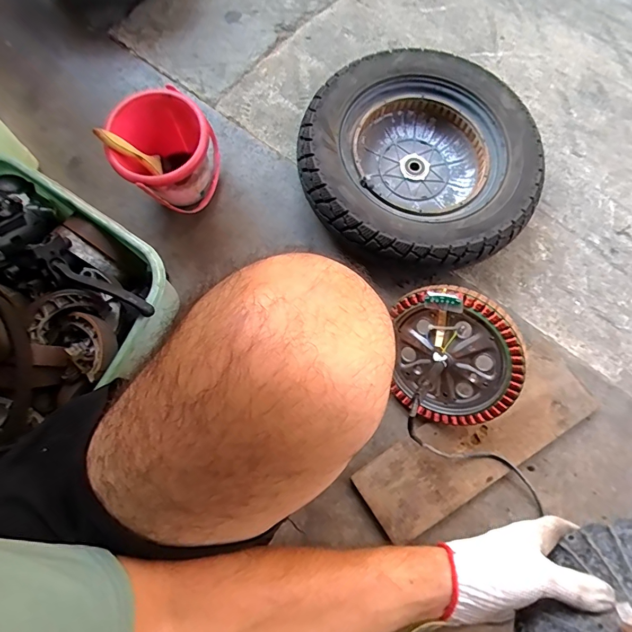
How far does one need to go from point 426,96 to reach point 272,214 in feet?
1.105

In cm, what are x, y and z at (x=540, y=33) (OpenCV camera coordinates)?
(52.3, -65.9, 95.1)

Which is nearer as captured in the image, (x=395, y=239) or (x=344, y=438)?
(x=344, y=438)

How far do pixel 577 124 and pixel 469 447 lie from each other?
2.282ft

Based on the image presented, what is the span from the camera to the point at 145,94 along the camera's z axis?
0.588 m

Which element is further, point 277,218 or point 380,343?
point 277,218

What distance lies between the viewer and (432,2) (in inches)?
36.71

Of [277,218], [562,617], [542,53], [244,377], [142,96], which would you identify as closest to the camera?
[244,377]

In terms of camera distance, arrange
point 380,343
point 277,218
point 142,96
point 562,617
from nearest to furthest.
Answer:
point 380,343 → point 562,617 → point 142,96 → point 277,218

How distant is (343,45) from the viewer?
0.844 metres

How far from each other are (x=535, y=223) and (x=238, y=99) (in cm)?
59.9

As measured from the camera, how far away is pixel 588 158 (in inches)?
31.70

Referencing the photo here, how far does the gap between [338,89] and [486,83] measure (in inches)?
10.17

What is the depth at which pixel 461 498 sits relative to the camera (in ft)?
2.004

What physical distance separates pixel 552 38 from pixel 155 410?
1.199 metres

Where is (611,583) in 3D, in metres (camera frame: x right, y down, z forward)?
(0.243, 0.220, 0.335)

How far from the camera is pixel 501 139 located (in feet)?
2.224

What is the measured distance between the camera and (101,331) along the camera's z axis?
1.708 ft

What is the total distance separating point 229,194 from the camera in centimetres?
71.5

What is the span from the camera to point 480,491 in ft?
2.006

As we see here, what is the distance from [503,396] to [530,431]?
12.6cm

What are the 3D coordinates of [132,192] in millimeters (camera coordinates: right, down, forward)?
(-311, -208, 689)

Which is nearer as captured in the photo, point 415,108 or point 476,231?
point 476,231
